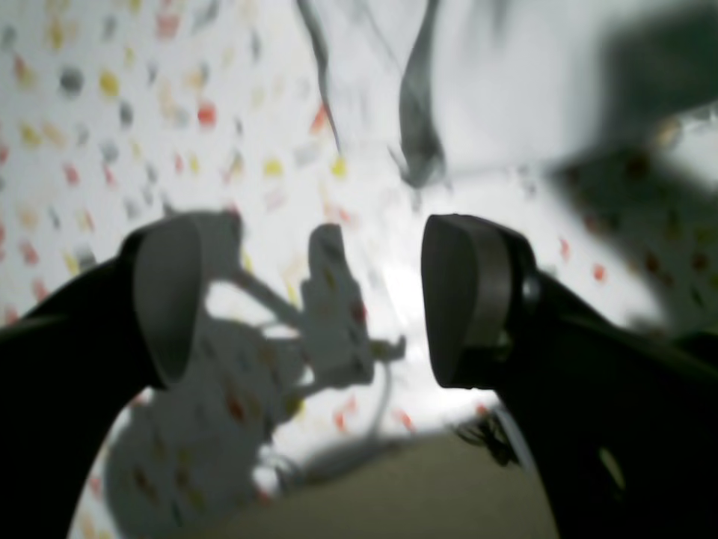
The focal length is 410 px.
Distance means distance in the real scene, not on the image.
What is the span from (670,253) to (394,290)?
148mm

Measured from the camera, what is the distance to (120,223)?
226 millimetres

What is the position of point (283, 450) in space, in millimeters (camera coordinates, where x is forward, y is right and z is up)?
(229, -44, -104)

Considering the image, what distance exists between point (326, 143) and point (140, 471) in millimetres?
220

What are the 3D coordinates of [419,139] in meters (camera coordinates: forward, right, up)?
(0.229, 0.033, 0.072)

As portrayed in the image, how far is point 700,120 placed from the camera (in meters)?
0.23

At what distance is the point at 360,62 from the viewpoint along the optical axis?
230 millimetres

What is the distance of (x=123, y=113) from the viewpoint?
0.23 metres

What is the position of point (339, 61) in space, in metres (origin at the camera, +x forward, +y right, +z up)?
(0.230, -0.011, 0.117)

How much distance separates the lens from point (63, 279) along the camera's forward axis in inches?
8.85

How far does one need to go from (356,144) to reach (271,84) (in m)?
0.06

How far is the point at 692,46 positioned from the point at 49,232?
37.3 centimetres

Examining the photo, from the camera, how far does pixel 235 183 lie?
22.8 centimetres

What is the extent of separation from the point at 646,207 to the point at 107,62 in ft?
1.03

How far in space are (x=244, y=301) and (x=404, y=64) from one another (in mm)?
160

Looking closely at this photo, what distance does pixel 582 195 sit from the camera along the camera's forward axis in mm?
231

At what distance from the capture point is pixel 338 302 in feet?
0.75

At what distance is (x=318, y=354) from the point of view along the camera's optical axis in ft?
0.75
